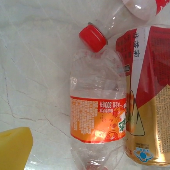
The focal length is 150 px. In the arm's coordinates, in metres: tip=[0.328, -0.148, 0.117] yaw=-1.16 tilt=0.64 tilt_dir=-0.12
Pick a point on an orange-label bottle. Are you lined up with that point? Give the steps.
Orange-label bottle: at (97, 119)
Where the gripper would land if lowered vertically: (89, 120)
Gap right in the picture ≈ 0.007 m
Gap up in the picture ≈ 0.001 m
Picture right, in the arm's axes = (cos(yaw), sin(yaw)) = (cos(-1.16), sin(-1.16)) = (0.399, -0.917)
Picture up, in the arm's axes = (-sin(yaw), cos(yaw)) = (0.917, 0.399)
Move = gap right × picture right + gap up × picture up = 0.007 × (0.399, -0.917) + 0.001 × (0.917, 0.399) = (0.004, -0.006) m
Goal = tip + move = (0.328, -0.148) + (0.004, -0.006) = (0.332, -0.154) m
Length of the move = √(0.004² + (-0.006)²) = 0.007 m
Lined up (within 0.02 m)? 0.007 < 0.02, so yes
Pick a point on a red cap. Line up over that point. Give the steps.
Red cap: at (92, 37)
Where the gripper would land if lowered vertically: (89, 120)
Gap right in the picture ≈ 0.007 m
Gap up in the picture ≈ 0.084 m
Picture right, in the arm's axes = (cos(yaw), sin(yaw)) = (cos(-1.16), sin(-1.16)) = (0.399, -0.917)
Picture up, in the arm's axes = (-sin(yaw), cos(yaw)) = (0.917, 0.399)
Move = gap right × picture right + gap up × picture up = 0.007 × (0.399, -0.917) + 0.084 × (0.917, 0.399) = (0.080, 0.027) m
Goal = tip + move = (0.328, -0.148) + (0.080, 0.027) = (0.408, -0.121) m
Length of the move = √(0.080² + 0.027²) = 0.084 m
Lined up before moving (within 0.02 m)? 0.084 ≥ 0.02, so no
